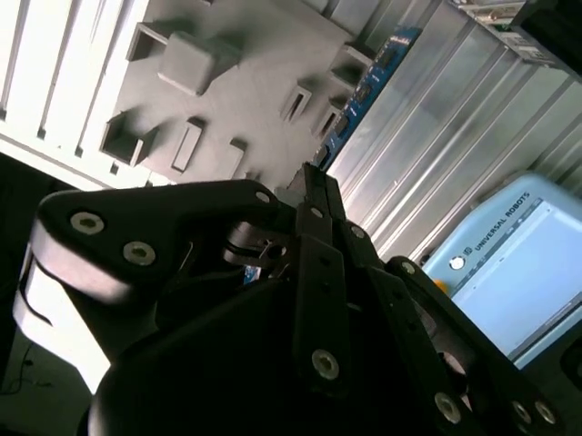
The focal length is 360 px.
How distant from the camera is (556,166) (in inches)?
15.36

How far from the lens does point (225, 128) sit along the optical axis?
1.204 ft

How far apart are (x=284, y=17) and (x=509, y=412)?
0.331 m

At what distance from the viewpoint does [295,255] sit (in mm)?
99

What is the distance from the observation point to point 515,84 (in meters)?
0.350

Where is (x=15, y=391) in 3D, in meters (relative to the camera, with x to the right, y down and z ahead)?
(-1.284, 0.827, 1.665)

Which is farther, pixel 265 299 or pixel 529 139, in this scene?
pixel 529 139

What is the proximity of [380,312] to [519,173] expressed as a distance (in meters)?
0.367

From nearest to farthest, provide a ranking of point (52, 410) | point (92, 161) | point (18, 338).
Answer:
point (92, 161) → point (18, 338) → point (52, 410)

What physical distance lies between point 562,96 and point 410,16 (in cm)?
17.7

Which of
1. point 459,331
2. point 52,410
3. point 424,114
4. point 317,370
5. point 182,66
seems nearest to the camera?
point 317,370

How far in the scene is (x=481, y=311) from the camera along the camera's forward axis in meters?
0.448

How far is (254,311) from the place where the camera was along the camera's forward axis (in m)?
0.079

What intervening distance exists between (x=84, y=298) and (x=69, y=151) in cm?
38.2

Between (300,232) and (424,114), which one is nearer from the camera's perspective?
(300,232)

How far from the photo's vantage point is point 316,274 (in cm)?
9.1

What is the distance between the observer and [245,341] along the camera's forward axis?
0.071 metres

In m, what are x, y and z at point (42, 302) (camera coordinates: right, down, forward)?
(-0.055, 0.019, 0.079)

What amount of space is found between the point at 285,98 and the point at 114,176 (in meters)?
0.211

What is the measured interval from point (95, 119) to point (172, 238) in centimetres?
35.4

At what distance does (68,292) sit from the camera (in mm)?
72

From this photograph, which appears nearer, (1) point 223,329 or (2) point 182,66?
(1) point 223,329

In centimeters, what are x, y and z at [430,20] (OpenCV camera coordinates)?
(12.8, -17.8, 32.5)
